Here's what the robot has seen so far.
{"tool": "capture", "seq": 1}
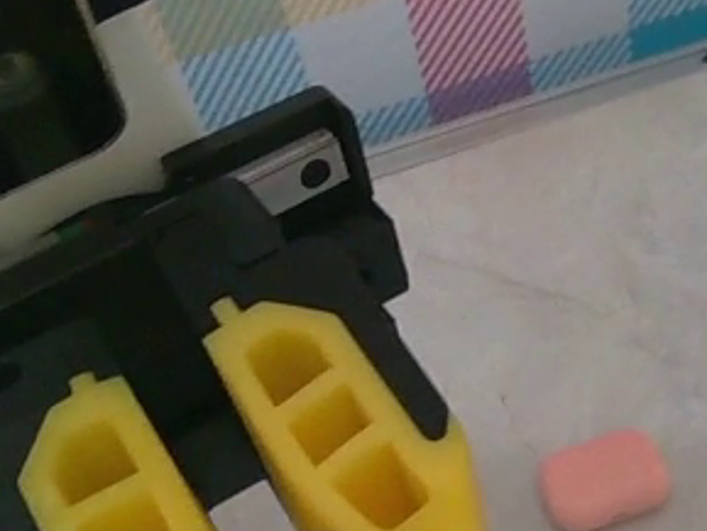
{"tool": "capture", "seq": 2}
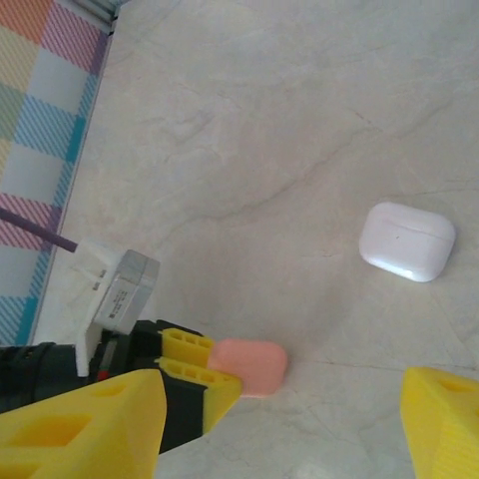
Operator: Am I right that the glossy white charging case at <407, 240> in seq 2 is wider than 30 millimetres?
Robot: yes
